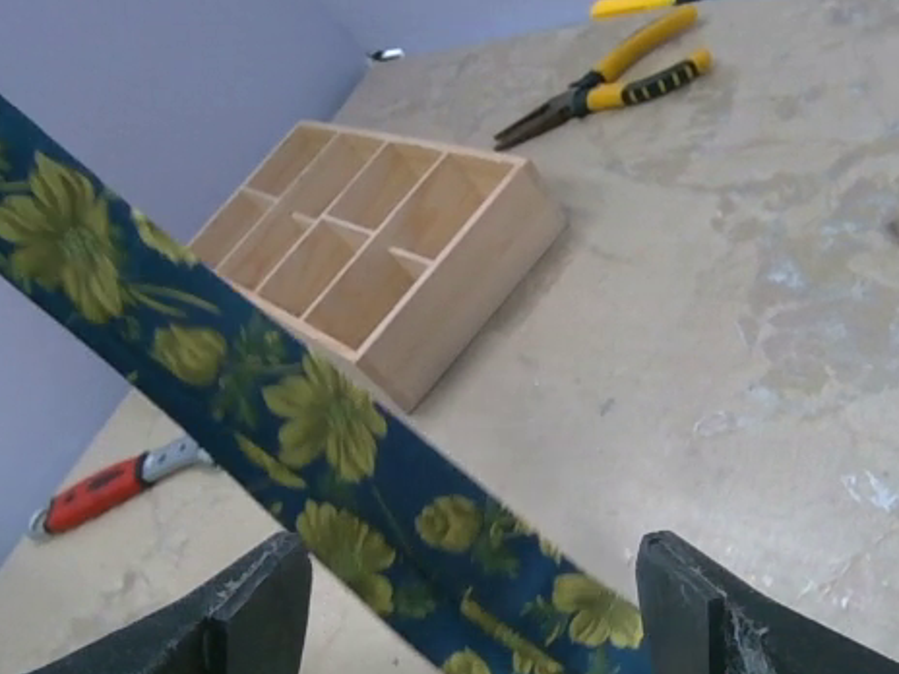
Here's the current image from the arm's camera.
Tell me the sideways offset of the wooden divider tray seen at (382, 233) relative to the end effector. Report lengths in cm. 6.1 to the left
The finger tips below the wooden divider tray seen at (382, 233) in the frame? yes
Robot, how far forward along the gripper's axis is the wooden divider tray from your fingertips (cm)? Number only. 36.8
